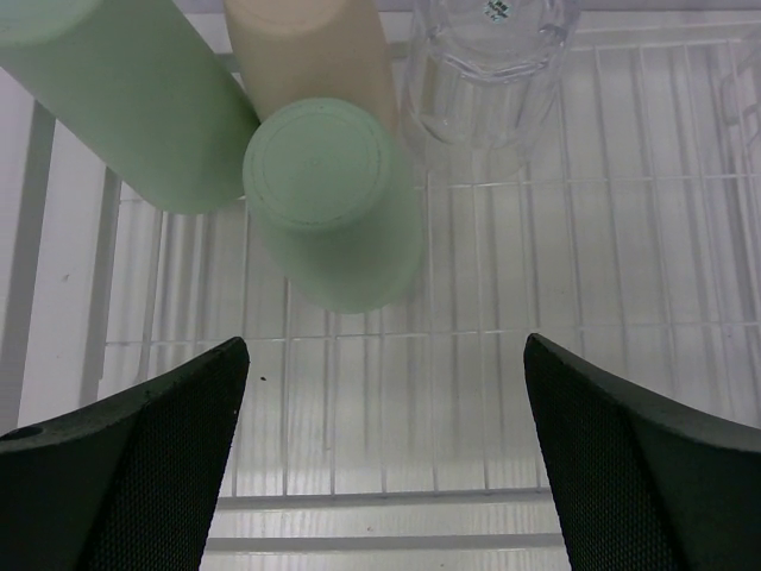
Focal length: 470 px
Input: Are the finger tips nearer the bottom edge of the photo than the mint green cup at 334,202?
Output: yes
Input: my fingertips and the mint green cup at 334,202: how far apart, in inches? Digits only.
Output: 1.9
